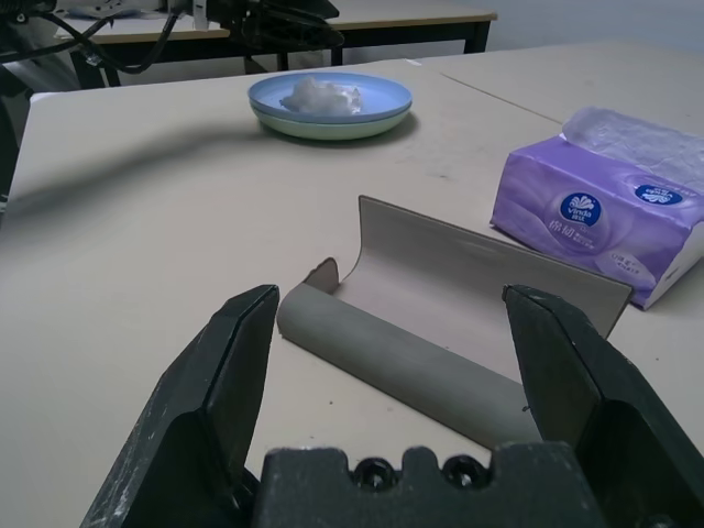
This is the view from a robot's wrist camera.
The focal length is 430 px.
[request] Which object, point 496,398 or the case at 441,304, has more distance to the camera? Reply in plain English.
[reply] Farther: the case at 441,304
[request] Determine the distance from the case at 441,304 to the pale green plate at 331,127. Measure in mm. A rough figure will do. Reply in plain English.
[reply] I'd say 256 mm.
[request] Say which is nearer to the lens: point 559,68 or the pale green plate at 331,127. Reply in plain English.
[reply] The nearer one is the pale green plate at 331,127.
[request] In the actual world, point 413,329 is how far from point 276,224? Measure in mm. A rough figure will do. Reply in plain English.
[reply] 146 mm or so.
[request] At what distance from the camera does point 537,266 appear? Measure in mm. A rough figure will do. Reply in plain English.
[reply] About 222 mm from the camera.
[request] What's the z-distance of point 413,329 from the camera? Measure in mm. A rough figure will do. Reply in plain English.
[reply] Its depth is about 252 mm.
